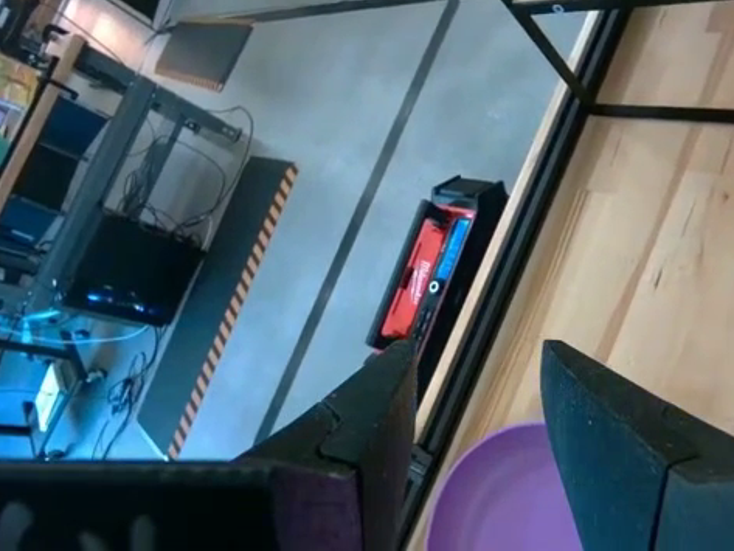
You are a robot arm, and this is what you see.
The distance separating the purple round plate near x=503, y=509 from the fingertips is 31.3 cm.
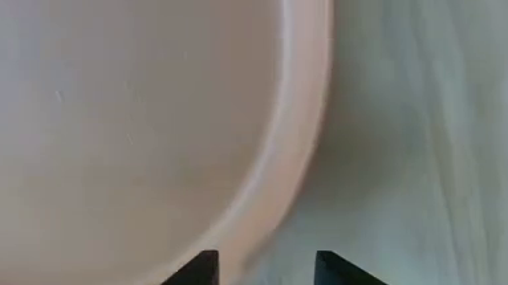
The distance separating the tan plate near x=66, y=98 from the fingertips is 7.9 cm.
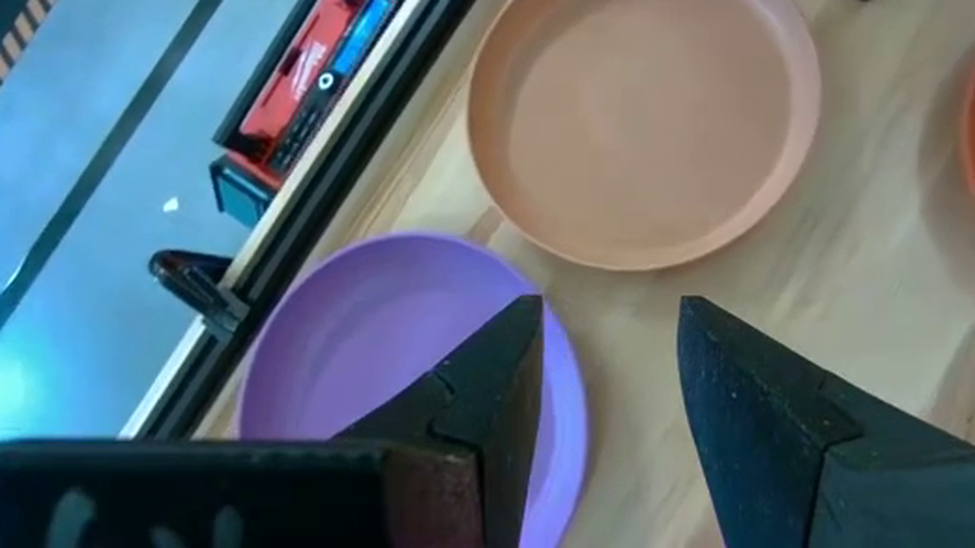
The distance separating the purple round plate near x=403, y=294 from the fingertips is 25.1 cm.
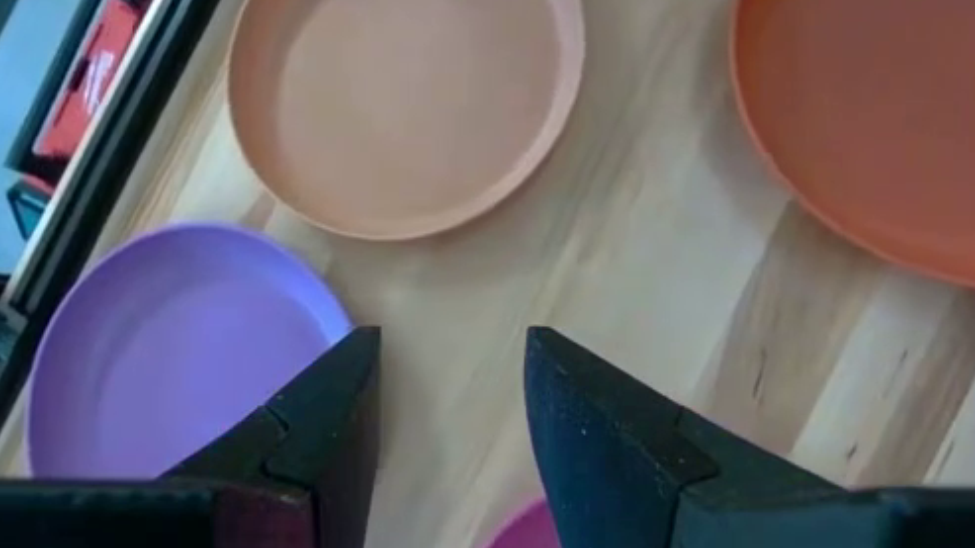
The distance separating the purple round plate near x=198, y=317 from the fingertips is 26.5 cm.
